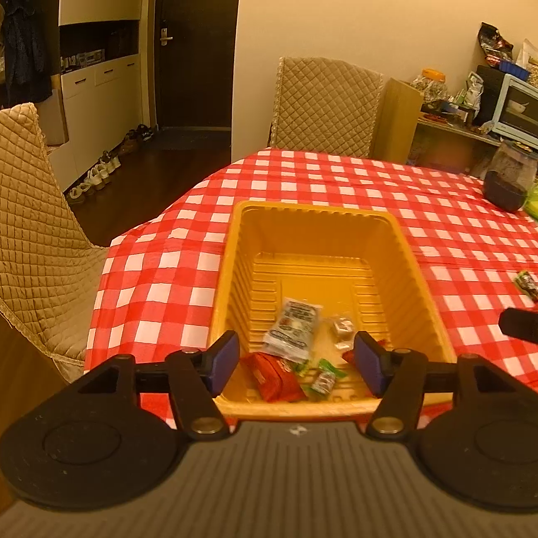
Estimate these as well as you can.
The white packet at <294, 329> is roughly 4 cm across.
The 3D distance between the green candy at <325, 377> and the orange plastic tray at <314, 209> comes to 21 cm.
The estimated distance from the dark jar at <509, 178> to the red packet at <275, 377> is 70 cm.
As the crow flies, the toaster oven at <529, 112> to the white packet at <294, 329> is 155 cm.
